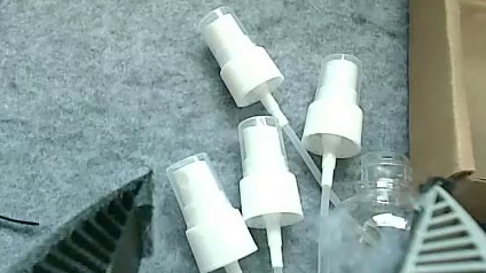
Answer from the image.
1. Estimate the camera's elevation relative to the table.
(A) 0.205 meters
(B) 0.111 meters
A
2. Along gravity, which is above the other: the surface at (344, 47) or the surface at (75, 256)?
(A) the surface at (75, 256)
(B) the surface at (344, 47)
A
